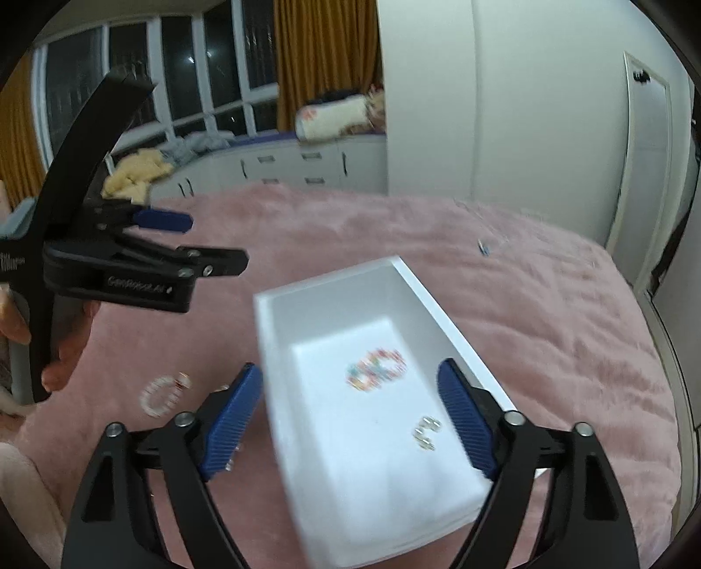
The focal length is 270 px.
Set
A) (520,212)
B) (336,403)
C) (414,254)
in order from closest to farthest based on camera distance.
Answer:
(336,403) < (414,254) < (520,212)

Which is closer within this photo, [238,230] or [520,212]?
[238,230]

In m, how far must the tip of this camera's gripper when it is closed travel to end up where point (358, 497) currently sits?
0.19

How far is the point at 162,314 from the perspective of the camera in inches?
15.53

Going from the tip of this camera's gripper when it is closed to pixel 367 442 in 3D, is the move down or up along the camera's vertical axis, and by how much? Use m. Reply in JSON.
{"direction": "down", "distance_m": 0.128}

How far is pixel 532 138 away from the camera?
82.4 cm

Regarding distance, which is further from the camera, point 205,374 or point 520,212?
point 520,212

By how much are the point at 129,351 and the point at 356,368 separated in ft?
1.24

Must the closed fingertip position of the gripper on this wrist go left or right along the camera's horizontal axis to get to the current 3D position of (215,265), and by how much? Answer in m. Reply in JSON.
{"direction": "left", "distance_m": 0.078}

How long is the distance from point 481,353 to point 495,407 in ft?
0.88

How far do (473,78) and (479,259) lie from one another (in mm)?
875

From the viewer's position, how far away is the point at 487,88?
2.478 ft

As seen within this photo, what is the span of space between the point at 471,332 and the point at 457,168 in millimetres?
950

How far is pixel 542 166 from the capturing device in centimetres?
88.4

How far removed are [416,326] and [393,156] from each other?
39.88 inches

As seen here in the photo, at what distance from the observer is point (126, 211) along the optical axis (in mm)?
140

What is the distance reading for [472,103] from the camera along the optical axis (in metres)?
0.81

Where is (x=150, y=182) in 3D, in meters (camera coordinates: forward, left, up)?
(1.292, 1.292, 0.703)

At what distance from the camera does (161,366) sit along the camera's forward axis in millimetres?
318

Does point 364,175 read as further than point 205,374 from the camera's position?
Yes

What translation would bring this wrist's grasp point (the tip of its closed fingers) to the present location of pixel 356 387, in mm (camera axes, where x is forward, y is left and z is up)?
(185, -7, -81)

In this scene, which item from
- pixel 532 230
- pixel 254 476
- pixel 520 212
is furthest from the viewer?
pixel 520 212

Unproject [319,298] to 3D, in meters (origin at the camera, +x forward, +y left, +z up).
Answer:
(0.335, 0.038, -0.010)

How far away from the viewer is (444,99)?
842mm

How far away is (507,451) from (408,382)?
260 mm

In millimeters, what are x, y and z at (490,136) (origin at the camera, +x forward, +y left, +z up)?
(892, -594, 653)

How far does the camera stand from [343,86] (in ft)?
5.32
